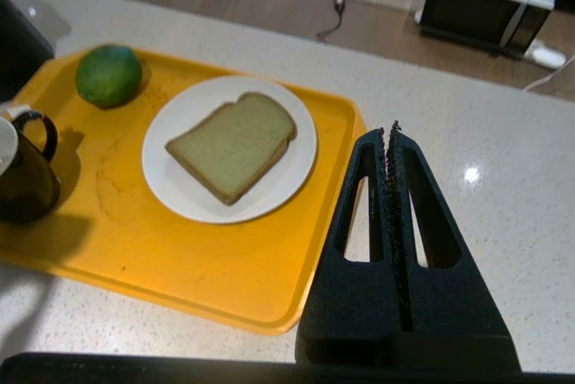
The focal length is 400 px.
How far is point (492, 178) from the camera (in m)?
0.492
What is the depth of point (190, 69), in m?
0.539
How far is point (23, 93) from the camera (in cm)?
48.6
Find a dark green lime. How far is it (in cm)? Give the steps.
Position in the image: (108, 74)
Edges: (83, 99), (135, 54)
Size in pixels = sqrt((135 - 83)**2 + (99 - 54)**2) = 69 px
True size ~ 8.1 cm
Distance from the camera = focal length * true size / size in pixels = 400 * 8.1 / 69 = 47.0 cm
